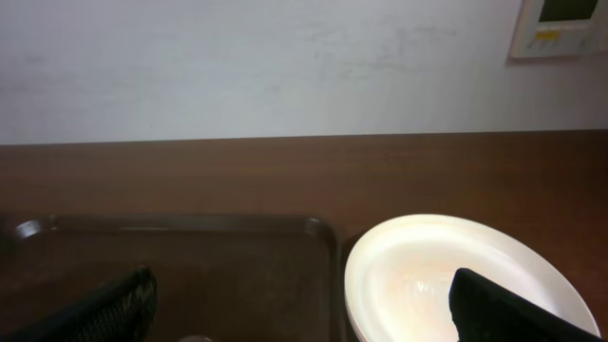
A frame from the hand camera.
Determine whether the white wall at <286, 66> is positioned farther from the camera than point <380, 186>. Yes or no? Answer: Yes
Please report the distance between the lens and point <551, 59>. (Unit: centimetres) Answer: Roughly 53.1 cm
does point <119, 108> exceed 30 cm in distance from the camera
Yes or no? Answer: Yes
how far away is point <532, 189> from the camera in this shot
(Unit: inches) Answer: Roughly 16.8 in
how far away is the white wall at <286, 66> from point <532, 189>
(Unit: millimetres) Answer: Roughly 436 mm
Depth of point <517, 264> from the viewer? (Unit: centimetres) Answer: Roughly 29.2 cm
